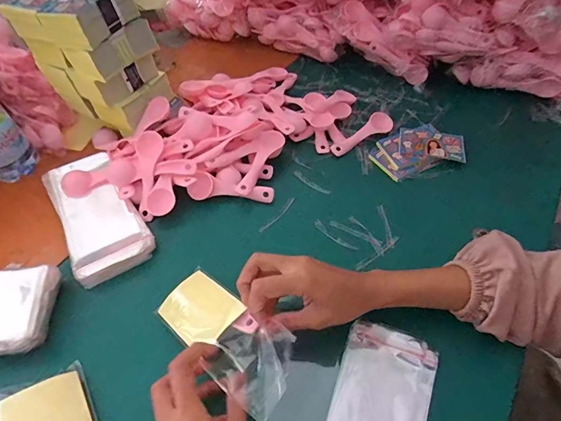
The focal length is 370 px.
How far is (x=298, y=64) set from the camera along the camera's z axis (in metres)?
0.698

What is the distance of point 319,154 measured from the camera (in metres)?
0.536

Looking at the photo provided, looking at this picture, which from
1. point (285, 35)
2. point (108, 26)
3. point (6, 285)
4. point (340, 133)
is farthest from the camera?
point (285, 35)

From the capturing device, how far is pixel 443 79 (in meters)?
0.588

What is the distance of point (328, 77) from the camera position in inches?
26.09

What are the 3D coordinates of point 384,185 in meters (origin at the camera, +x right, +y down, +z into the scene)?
(0.141, -0.034, 0.490)

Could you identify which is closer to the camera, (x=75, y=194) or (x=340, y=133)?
(x=75, y=194)

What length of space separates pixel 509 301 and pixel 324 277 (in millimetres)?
166

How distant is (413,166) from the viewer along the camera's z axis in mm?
492

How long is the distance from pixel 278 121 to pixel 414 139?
0.199 m

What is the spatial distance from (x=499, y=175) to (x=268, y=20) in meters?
0.524

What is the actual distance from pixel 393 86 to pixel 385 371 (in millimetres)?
466

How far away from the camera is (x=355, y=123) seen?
22.35 inches

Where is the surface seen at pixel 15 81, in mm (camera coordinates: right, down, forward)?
(-375, -183, 536)

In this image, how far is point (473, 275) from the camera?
33.2 cm

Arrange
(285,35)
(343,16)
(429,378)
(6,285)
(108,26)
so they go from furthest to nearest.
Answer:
(285,35), (343,16), (108,26), (6,285), (429,378)

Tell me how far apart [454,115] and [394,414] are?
477 millimetres

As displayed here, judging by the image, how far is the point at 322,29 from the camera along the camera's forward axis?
2.104 feet

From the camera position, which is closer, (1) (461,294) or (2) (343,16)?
(1) (461,294)

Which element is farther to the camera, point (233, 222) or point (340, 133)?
point (340, 133)

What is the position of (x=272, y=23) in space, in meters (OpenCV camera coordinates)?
(-0.015, -0.347, 0.679)

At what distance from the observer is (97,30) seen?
43.5 cm

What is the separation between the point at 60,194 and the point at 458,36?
1.954 ft
